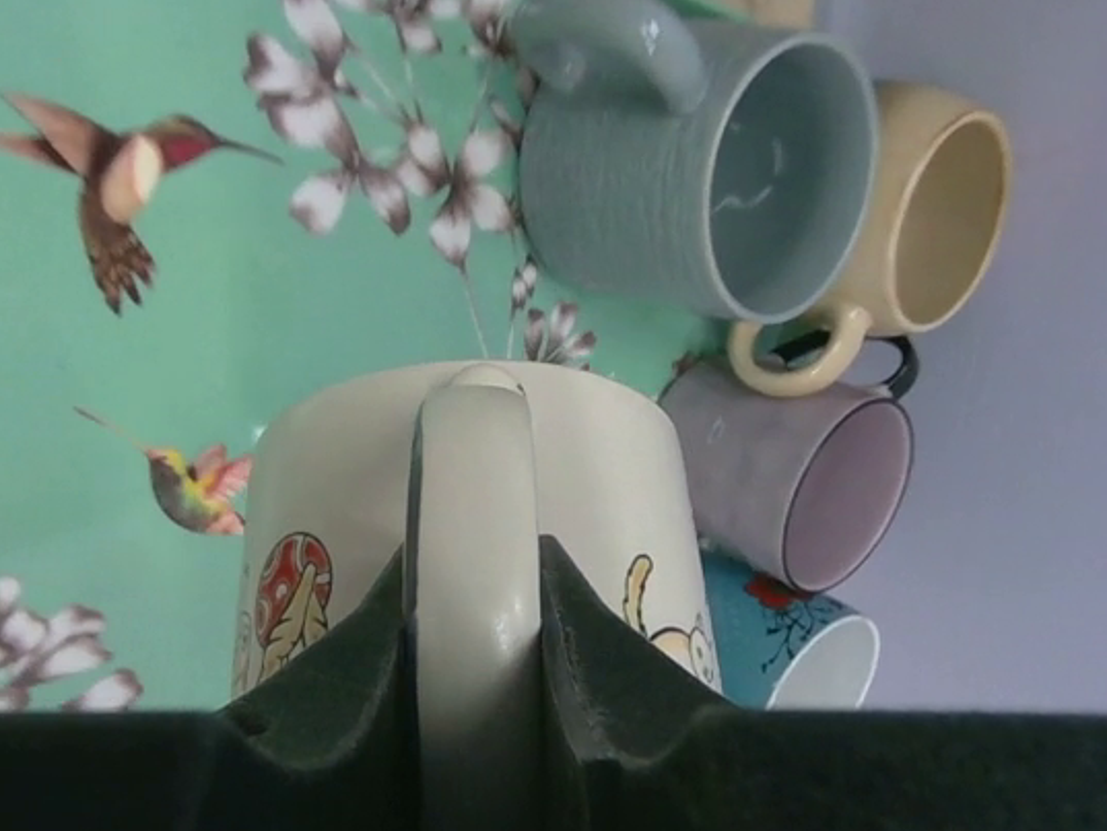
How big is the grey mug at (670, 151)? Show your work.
True size ≈ 12.2 cm
Edges: (525, 118), (867, 196)
Size in pixels = √((867 − 525)² + (196 − 118)²) = 351 px
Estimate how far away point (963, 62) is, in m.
0.37
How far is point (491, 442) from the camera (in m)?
0.12
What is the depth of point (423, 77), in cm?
29.0
